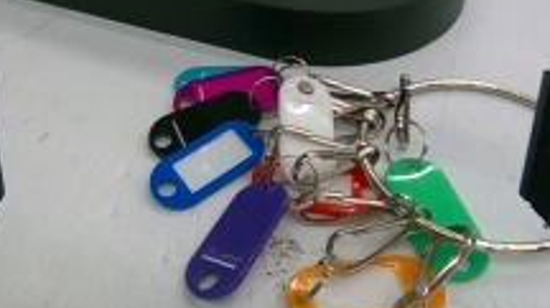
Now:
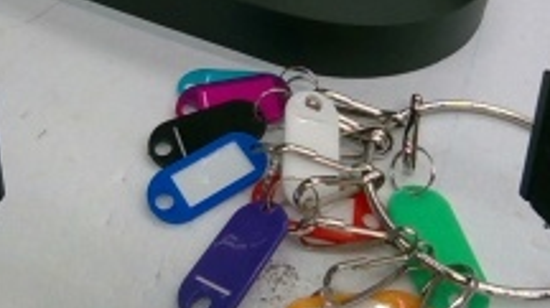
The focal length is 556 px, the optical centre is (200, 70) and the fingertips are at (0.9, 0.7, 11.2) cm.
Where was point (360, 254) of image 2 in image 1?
[360, 223]
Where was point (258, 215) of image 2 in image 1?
[259, 194]
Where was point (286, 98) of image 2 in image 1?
[279, 84]
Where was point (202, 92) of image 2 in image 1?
[198, 87]
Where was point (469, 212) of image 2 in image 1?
[463, 179]
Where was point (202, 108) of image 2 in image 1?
[199, 101]
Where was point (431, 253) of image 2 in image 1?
[429, 216]
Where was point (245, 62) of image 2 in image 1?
[239, 59]
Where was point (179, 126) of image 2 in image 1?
[177, 119]
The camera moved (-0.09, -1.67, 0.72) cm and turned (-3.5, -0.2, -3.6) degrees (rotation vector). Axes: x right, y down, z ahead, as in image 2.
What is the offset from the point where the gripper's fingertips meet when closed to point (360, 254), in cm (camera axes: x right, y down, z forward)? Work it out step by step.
Match in image 1: (360, 223)
Lens distortion: small
Corrected for the turn = (360, 223) rotated by (3.5, 0.2, 3.6) degrees = (351, 197)
Shift in y = 197 − 254 = -57 px
Pixels from centre = 197 − 70 = 127 px
Depth = (focal length × move down − pixels from centre × move ahead) / shift = (556 × (-1.67) − 127 × 0.72) / (-57) = (-928.52 − 91.44) / (-57) = -1019.96 / (-57) = 17.9 cm
Right of the camera = (x − centre x) × depth / focal length = (360 − 200) × 17.9 / 556 = 5.2 cm
Down from the camera = (y − centre y) × depth / focal length = (254 − 70) × 17.9 / 556 = 5.9 cm
Offset = (right, down, depth) − fingertips = (5.2, 5.9, 17.9) − (0.9, 0.7, 11.2) = (4.3, 5.2, 6.7) cm
Would the fingertips close on that exact spot? no
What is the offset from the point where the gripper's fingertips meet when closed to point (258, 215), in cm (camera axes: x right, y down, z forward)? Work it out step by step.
Match in image 1: (259, 194)
Lens distortion: small
Corrected for the turn = (259, 194) rotated by (3.5, 0.2, 3.6) degrees = (253, 162)
Shift in y = 162 − 215 = -53 px
Pixels from centre = 162 − 70 = 92 px
Depth = (focal length × move down − pixels from centre × move ahead) / shift = (556 × (-1.67) − 92 × 0.72) / (-53) = (-928.52 − 66.24) / (-53) = -994.76 / (-53) = 18.8 cm
Right of the camera = (x − centre x) × depth / focal length = (258 − 200) × 18.8 / 556 = 2.0 cm
Down from the camera = (y − centre y) × depth / focal length = (215 − 70) × 18.8 / 556 = 4.9 cm
Offset = (right, down, depth) − fingertips = (2.0, 4.9, 18.8) − (0.9, 0.7, 11.2) = (1.1, 4.2, 7.6) cm
Would the fingertips close on that exact spot? no
